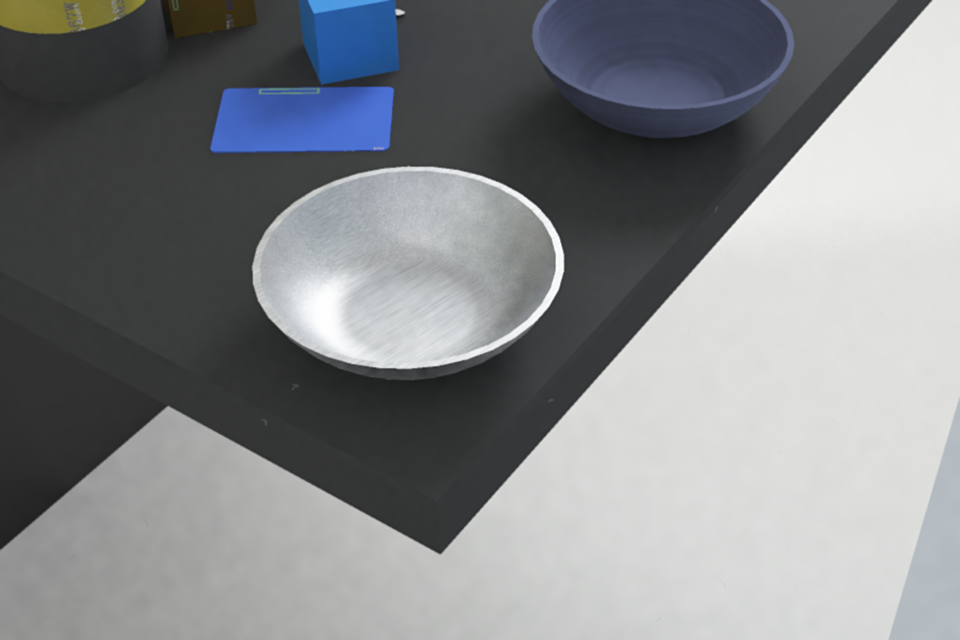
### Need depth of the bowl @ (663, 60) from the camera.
75.8 centimeters.

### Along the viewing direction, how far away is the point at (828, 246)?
206.6 centimeters.

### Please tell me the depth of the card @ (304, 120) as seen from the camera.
72.9 centimeters.

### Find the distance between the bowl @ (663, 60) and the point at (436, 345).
23.8 centimeters.

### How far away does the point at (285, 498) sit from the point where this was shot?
174.0 centimeters.

